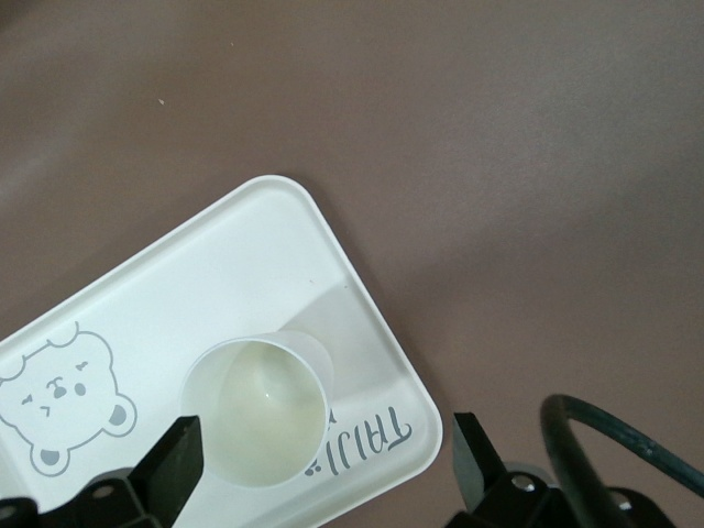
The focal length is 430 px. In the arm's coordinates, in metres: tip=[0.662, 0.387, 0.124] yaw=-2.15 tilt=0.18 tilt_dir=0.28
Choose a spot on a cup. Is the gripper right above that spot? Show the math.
Cup: at (259, 410)
Going straight down, the gripper lands at: (362, 355)
Offset right in the image ~ -0.065 m
Offset up in the image ~ -0.033 m
Image right, in the arm's axes = (cos(yaw), sin(yaw)) = (cos(-2.15), sin(-2.15)) = (-0.547, -0.837)
Image up, in the arm's axes = (-sin(yaw), cos(yaw)) = (0.837, -0.547)
Move = offset right * image right + offset up * image up = -0.065 * (-0.547, -0.837) + (-0.033) * (0.837, -0.547) = (0.008, 0.072) m
Goal = tip + move = (0.662, 0.387) + (0.008, 0.072) = (0.670, 0.459) m
Distance to move = sqrt(0.008**2 + 0.072**2) = 0.072 m
Lined up (within 0.02 m)? 0.072 >= 0.02, so no
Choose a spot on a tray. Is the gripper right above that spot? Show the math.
Tray: at (221, 276)
Going straight down, the gripper lands at: (362, 355)
Offset right in the image ~ -0.096 m
Offset up in the image ~ 0.054 m
Image right, in the arm's axes = (cos(yaw), sin(yaw)) = (cos(-2.15), sin(-2.15)) = (-0.547, -0.837)
Image up, in the arm's axes = (-sin(yaw), cos(yaw)) = (0.837, -0.547)
Move = offset right * image right + offset up * image up = -0.096 * (-0.547, -0.837) + 0.054 * (0.837, -0.547) = (0.098, 0.051) m
Goal = tip + move = (0.662, 0.387) + (0.098, 0.051) = (0.760, 0.438) m
Distance to move = sqrt(0.098**2 + 0.051**2) = 0.110 m
Lined up (within 0.02 m)? 0.110 >= 0.02, so no
